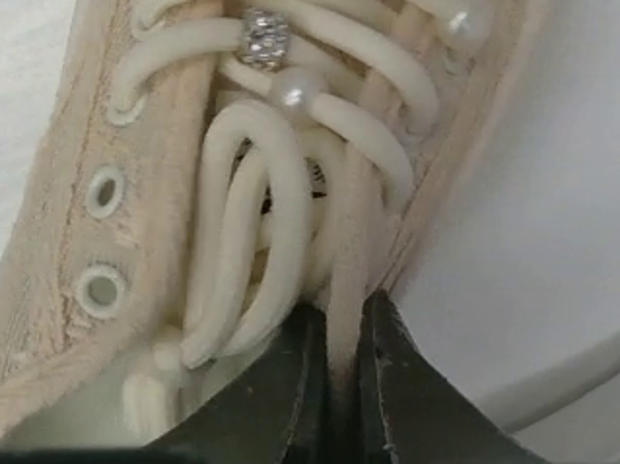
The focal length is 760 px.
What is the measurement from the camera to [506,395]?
234 mm

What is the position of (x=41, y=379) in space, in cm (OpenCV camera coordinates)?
(-4.3, 2.4, 12.6)

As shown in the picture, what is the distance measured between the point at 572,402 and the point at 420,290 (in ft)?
0.215

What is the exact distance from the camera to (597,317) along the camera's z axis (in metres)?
0.230

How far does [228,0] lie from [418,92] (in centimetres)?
3.5

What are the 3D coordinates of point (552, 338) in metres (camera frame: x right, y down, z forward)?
(0.075, 0.033, 0.230)

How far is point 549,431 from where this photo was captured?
0.228 metres

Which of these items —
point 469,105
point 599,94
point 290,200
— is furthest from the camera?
point 599,94

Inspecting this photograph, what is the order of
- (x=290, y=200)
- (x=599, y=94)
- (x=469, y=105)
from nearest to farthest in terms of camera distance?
1. (x=290, y=200)
2. (x=469, y=105)
3. (x=599, y=94)

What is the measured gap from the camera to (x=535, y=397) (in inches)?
9.26

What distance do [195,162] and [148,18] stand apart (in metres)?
0.026

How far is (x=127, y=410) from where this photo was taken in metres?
0.128

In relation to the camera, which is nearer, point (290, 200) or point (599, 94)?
point (290, 200)

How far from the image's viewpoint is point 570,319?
22.9 centimetres

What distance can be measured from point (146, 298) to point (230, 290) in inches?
0.52

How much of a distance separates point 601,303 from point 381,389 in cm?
15.7

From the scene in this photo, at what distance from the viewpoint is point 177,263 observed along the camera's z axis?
123mm

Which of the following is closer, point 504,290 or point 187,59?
point 187,59

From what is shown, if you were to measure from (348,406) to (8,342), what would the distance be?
0.061 m

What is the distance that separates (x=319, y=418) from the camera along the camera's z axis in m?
0.090

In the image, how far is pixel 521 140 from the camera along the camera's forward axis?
8.27 inches

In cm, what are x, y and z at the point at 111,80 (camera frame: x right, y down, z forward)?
(-3.3, -2.5, 12.8)

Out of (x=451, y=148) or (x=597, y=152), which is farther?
(x=597, y=152)
